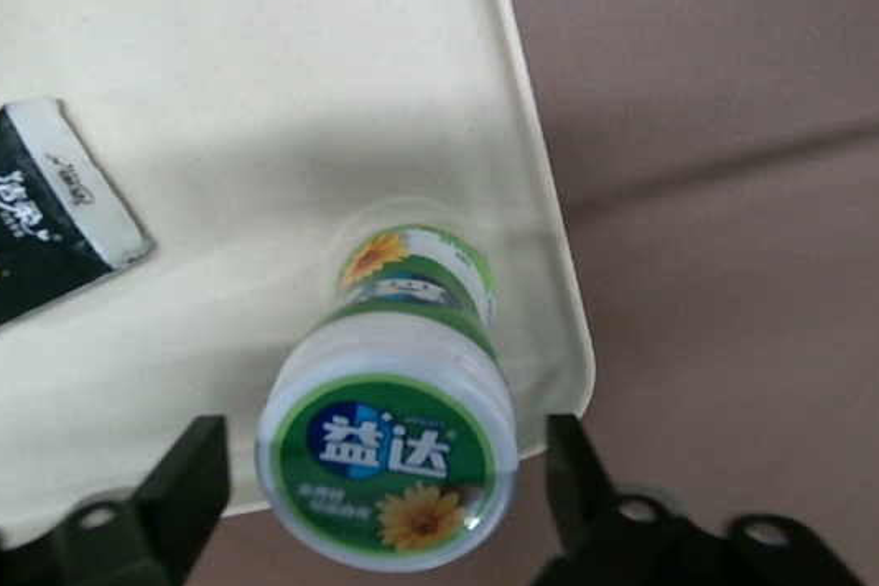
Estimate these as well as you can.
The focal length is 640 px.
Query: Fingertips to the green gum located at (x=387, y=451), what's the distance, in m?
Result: 0.029
